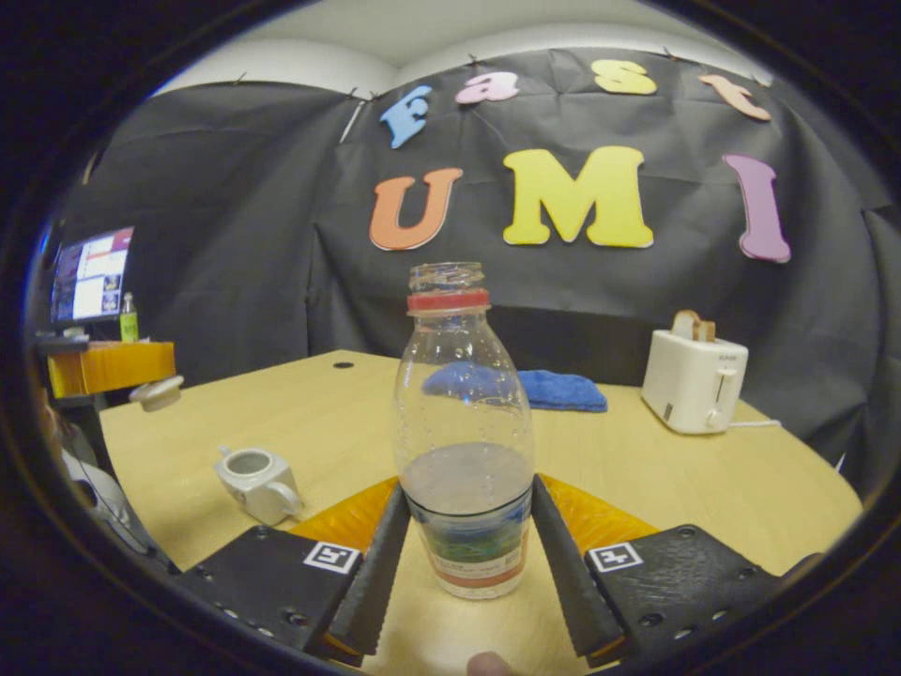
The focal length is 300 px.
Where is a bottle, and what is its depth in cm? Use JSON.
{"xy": [461, 409], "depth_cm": 10.0}
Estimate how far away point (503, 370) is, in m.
0.108
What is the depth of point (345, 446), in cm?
35.3
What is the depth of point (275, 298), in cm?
97.7
